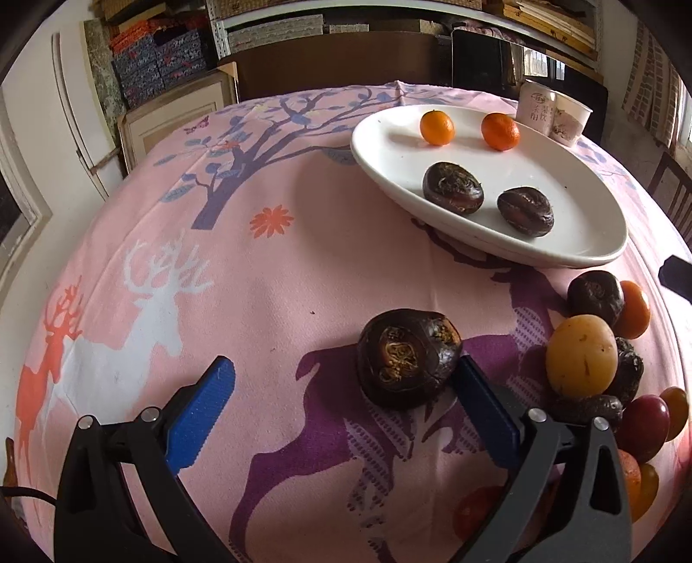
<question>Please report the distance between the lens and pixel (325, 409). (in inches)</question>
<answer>Roughly 4.2 inches.</answer>
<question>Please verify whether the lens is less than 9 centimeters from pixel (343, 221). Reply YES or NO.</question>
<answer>NO</answer>
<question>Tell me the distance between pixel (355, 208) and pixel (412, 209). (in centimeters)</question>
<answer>Roughly 5.5 centimeters.</answer>
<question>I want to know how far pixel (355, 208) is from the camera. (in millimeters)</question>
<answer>Estimated at 182 millimeters.</answer>
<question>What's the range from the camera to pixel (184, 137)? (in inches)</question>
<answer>I'd say 14.2 inches.</answer>
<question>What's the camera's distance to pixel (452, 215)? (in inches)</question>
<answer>Depth: 4.7 inches.</answer>
